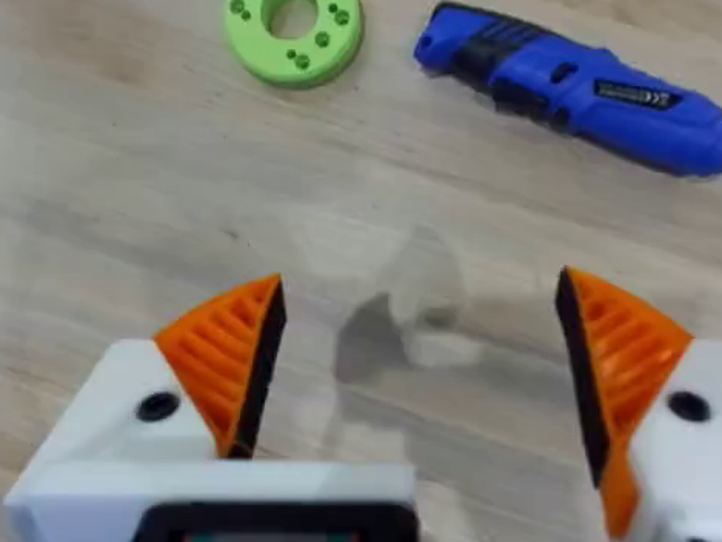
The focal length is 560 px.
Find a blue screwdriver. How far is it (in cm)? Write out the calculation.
Location: (559, 80)
Edges: (584, 135), (614, 56)
Apparent size = sqrt((614 - 584)^2 + (135 - 56)^2) = 85 px
Physical size ≈ 4.9 cm
Distance from the camera = focal length * physical size / apparent size = 560 * 4.9 / 85 = 32.3 cm
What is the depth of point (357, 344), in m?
0.365
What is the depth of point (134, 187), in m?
0.379
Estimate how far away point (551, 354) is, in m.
0.359
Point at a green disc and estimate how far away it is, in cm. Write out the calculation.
Location: (296, 63)
Edges: (230, 37), (361, 37)
Apparent size = 361 - 230 = 131 px
Physical size ≈ 8.4 cm
Distance from the camera = focal length * physical size / apparent size = 560 * 8.4 / 131 = 35.9 cm
